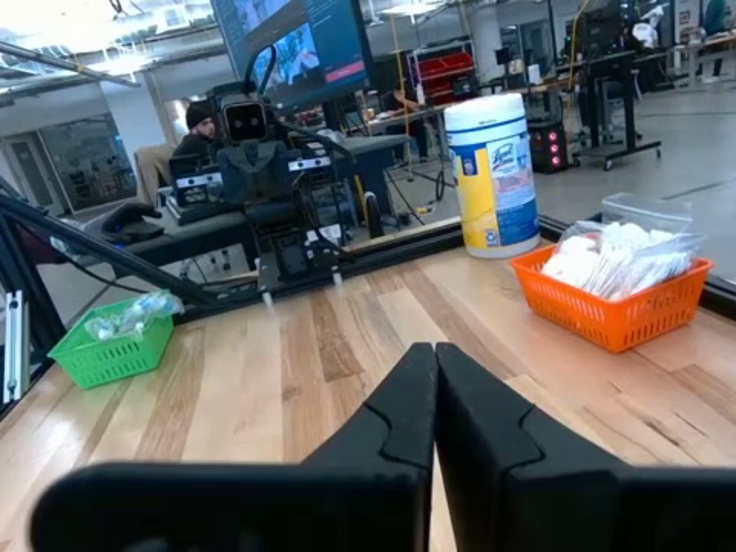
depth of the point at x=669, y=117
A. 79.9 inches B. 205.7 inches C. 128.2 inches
B.
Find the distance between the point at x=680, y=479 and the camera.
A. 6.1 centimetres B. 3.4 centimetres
B.
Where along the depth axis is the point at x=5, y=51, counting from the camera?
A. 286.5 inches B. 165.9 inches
B.
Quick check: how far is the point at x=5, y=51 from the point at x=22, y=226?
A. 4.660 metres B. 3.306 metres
A.
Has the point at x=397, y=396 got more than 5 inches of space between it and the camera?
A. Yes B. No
B.
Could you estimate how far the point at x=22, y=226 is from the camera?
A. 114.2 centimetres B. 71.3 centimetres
B.
